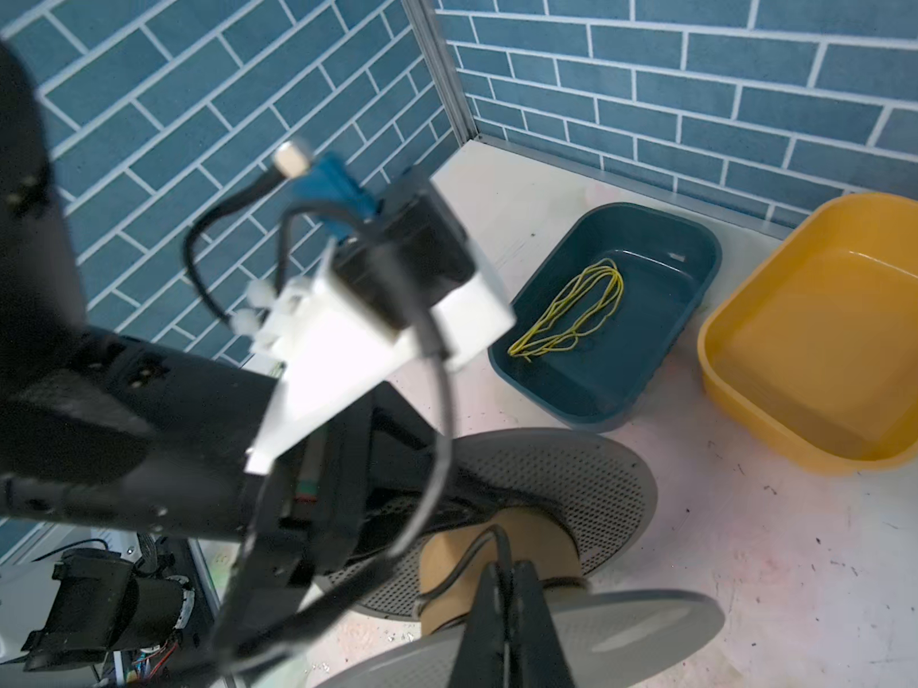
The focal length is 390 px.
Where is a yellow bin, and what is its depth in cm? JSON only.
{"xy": [856, 340], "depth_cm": 36.6}
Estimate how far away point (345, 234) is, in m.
0.100
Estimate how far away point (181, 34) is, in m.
0.459
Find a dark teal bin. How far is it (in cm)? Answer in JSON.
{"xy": [584, 383], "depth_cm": 42.6}
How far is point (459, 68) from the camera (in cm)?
67.9
